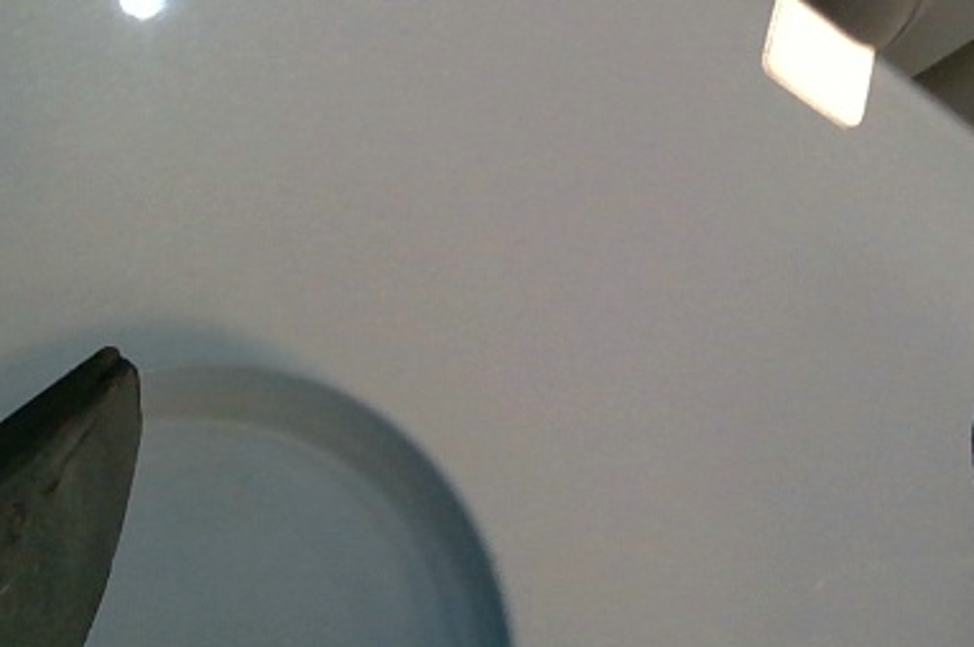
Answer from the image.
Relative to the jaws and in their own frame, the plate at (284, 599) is 63 millimeters to the left, 200 millimeters down and 130 millimeters forward.
